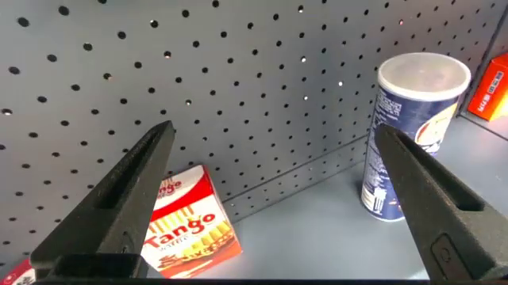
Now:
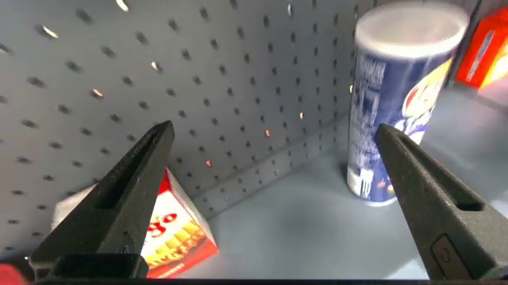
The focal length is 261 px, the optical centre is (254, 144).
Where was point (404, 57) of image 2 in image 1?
[417, 99]
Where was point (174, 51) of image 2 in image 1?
[228, 80]
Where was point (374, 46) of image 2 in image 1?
[392, 88]
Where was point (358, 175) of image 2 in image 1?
[372, 193]
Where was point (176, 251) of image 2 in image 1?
[208, 248]
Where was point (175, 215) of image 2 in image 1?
[213, 216]
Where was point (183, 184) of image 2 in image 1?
[218, 189]
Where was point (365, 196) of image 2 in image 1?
[378, 212]
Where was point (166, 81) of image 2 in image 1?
[218, 104]
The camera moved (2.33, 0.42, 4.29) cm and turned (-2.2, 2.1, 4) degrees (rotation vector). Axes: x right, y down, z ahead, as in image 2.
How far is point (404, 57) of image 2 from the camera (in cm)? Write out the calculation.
Same point in image 1: (417, 99)
Lens distortion: small
With the camera's turn undone = (417, 99) rotated by (2.2, -2.1, -4) degrees = (401, 79)
Disparity in y = 79 − 57 = 22 px
Pixels from centre = 79 − 144 = -65 px
Depth = (focal length × move down − pixels from centre × move ahead) / disparity = (261 × 0.42 − (-65) × 4.29) / 22 = (109.62 − (-278.85)) / 22 = 388.47 / 22 = 17.7 cm
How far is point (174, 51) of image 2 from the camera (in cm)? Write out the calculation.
Same point in image 1: (228, 80)
Lens distortion: small
With the camera's turn undone = (228, 80) rotated by (2.2, -2.1, -4) degrees = (213, 71)
Disparity in x = 213 − 174 = 39 px
Pixels from centre = 213 − 254 = -41 px
Depth = (focal length × move right − pixels from centre × move ahead) / disparity = (261 × 2.33 − (-41) × 4.29) / 39 = (608.13 − (-175.89)) / 39 = 784.02 / 39 = 20.1 cm
